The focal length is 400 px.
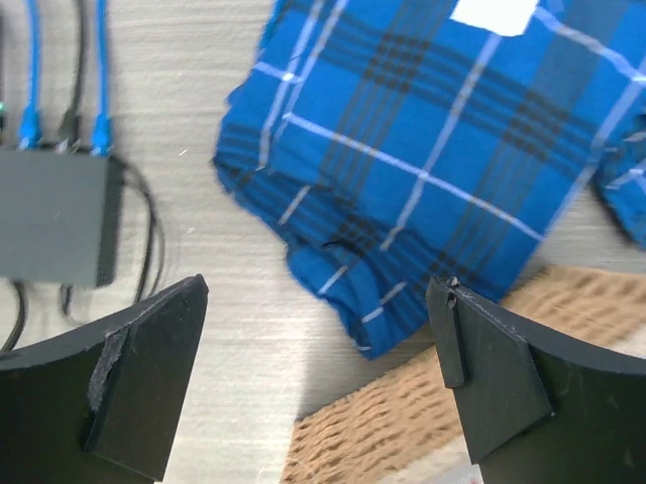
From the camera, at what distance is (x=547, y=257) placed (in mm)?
312

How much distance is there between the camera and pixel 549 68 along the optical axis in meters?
0.249

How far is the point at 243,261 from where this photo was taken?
1.058 feet

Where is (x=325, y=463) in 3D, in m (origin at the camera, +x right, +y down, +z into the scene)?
(0.001, 0.124, 0.219)

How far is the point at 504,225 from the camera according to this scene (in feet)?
0.913

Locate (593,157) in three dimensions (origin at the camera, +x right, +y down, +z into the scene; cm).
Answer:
(18.7, -5.8, 27.3)

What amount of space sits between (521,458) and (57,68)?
16.09 inches

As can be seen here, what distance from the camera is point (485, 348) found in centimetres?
10.2

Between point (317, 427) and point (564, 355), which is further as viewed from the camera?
point (317, 427)

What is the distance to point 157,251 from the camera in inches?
12.77

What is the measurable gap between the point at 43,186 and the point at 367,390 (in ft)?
0.943

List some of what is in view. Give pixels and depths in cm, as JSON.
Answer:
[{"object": "plaid cloth", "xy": [424, 151], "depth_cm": 26.9}]

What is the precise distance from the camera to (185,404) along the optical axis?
322mm

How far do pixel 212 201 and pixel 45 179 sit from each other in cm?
12.2

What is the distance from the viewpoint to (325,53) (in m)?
0.273

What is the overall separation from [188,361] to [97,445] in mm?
52

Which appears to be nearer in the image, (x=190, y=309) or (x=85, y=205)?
(x=190, y=309)

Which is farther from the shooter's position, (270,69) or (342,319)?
(342,319)
